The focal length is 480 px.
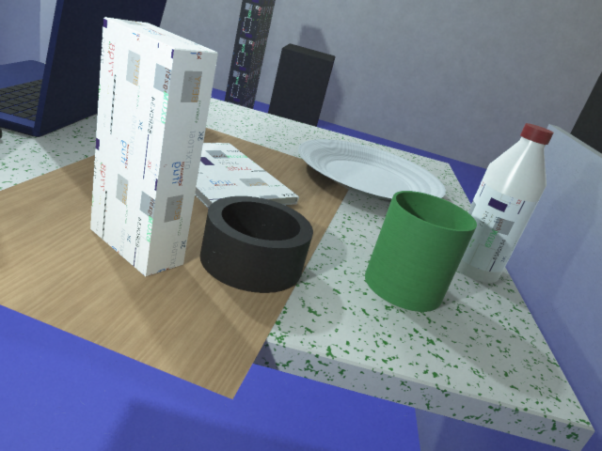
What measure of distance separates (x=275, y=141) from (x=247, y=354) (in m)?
0.55

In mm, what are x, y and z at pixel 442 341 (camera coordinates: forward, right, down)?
(440, 129, 106)

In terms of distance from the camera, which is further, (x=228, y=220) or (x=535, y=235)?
(x=535, y=235)

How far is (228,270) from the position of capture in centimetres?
42.9

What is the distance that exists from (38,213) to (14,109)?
27.2 centimetres

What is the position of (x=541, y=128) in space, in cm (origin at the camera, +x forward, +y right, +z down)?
(52.1, 25.9, -10.5)

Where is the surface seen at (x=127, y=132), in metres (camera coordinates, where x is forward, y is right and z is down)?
(0.389, -0.139, -0.074)

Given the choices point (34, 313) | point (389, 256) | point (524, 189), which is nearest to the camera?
point (34, 313)

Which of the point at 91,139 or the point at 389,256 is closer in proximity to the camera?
the point at 389,256

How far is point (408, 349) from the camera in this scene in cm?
41.8

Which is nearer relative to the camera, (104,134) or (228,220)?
(104,134)

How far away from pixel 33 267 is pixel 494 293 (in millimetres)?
465

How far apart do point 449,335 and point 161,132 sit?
0.31 metres

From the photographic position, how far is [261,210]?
49.6cm

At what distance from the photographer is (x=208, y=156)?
2.218 feet

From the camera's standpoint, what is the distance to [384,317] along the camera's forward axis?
1.483 feet

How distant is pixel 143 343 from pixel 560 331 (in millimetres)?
653

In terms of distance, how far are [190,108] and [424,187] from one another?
1.678 ft

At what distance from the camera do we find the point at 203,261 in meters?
0.45

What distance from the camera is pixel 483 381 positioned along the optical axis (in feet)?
1.32

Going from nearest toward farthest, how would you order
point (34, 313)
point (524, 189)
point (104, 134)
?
point (34, 313) < point (104, 134) < point (524, 189)

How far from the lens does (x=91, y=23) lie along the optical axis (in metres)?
0.62

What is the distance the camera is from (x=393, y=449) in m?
1.16
